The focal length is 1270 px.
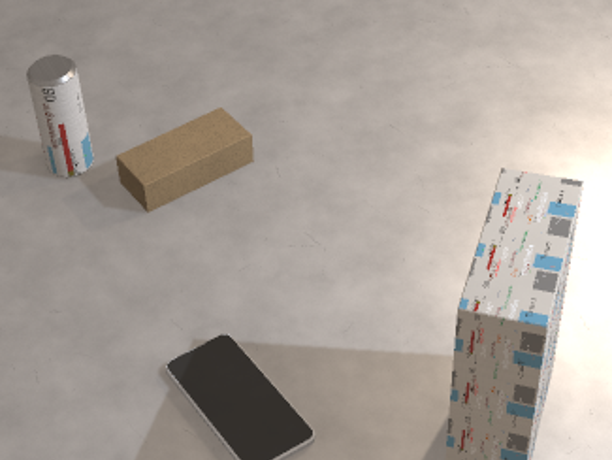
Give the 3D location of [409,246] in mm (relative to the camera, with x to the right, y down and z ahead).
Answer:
(102, 16, 1297)

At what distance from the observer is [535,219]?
0.987 m

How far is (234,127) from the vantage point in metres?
1.379

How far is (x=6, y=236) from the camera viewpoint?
132.3cm

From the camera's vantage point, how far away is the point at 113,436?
44.55 inches

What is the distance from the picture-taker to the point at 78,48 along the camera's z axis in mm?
1564

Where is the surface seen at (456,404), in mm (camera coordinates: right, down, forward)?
(114, 134, 997)

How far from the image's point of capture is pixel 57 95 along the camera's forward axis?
1.305m

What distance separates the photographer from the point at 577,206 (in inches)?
39.23

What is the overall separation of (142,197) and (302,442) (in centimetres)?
35.5

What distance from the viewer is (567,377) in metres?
1.171

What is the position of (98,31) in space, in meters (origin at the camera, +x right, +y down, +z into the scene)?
(-0.261, -0.251, 1.588)

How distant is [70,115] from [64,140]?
0.031 m

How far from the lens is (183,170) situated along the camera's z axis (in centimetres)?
133.8

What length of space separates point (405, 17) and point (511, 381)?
2.370ft

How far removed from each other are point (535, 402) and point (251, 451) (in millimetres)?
265
